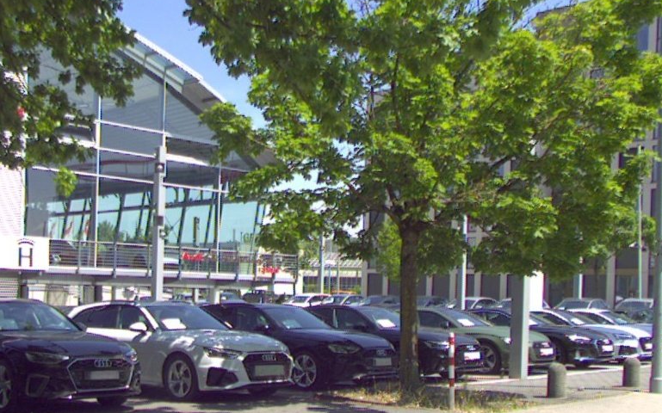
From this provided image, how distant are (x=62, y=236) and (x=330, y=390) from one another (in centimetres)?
1716

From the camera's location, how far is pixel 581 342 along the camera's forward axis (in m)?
19.9

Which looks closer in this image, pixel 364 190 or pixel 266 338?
pixel 266 338

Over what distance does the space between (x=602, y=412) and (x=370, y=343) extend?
381cm

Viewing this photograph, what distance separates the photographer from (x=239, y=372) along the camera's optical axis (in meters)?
11.2

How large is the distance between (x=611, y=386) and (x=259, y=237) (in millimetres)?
6130

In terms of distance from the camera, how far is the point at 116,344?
1013 centimetres

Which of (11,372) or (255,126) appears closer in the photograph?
(11,372)

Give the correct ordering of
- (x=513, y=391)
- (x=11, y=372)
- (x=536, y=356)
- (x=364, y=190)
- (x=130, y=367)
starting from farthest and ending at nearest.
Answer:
(x=536, y=356)
(x=364, y=190)
(x=513, y=391)
(x=130, y=367)
(x=11, y=372)

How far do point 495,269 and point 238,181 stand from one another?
4.29 meters

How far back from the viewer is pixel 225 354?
11236mm

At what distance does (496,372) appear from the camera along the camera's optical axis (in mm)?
18079

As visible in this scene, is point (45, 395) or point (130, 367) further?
point (130, 367)

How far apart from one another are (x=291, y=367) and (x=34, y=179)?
37955mm

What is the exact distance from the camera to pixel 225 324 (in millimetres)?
13197

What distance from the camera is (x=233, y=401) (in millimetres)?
11138

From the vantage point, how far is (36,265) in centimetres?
2603

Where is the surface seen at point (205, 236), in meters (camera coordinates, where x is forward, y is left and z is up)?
(37.14, 5.46, -1.19)

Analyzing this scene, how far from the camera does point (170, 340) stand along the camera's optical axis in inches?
461

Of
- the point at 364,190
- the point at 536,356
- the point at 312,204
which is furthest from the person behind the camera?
the point at 536,356

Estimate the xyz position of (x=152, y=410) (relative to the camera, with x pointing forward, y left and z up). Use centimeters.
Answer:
(985, 210, -233)

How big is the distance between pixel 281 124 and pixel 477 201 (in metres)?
3.01

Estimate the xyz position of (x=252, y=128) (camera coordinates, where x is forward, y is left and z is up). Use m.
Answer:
(12.48, 1.15, 1.07)
